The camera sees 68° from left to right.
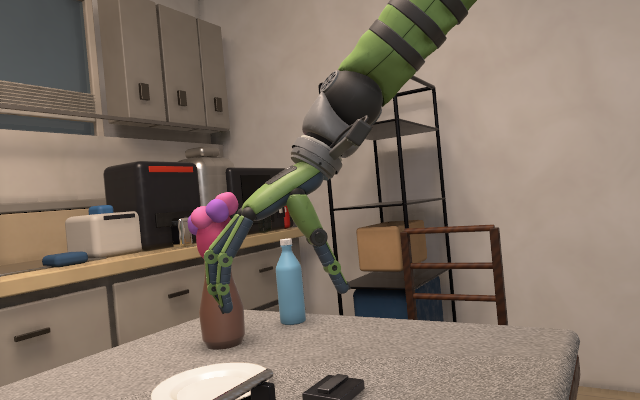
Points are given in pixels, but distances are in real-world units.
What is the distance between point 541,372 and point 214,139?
3.32m

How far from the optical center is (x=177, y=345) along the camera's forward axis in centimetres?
123.4

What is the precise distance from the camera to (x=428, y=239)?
292.2 cm

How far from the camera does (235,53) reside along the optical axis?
366.3 centimetres

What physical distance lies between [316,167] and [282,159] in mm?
2945

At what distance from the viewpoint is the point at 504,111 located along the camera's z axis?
8.705ft

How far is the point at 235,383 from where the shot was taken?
91.8 cm

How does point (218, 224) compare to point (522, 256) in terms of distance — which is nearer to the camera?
point (218, 224)

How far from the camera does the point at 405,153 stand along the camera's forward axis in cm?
297.3

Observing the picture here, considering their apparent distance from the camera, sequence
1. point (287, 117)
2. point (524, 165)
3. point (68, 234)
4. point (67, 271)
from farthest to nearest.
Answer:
1. point (287, 117)
2. point (524, 165)
3. point (68, 234)
4. point (67, 271)

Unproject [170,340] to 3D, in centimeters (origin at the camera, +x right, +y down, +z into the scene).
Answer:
(-40.7, 38.2, 128.9)

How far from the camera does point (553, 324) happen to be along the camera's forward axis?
101.37 inches

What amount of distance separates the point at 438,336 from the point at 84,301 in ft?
4.71

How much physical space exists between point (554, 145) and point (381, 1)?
4.534 ft

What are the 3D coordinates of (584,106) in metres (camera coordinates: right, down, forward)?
(1.366, -0.483, 2.447)

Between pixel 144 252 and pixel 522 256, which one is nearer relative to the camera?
pixel 144 252

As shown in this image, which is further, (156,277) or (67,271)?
(156,277)

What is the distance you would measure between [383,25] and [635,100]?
2.34 metres

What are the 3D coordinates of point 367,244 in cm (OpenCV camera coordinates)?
(24.4, 22.8, 243.1)

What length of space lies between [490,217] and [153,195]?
1.84 metres

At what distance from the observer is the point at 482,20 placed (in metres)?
2.69

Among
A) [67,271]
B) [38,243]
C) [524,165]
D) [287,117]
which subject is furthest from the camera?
[287,117]

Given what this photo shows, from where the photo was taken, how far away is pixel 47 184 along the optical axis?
102.01 inches
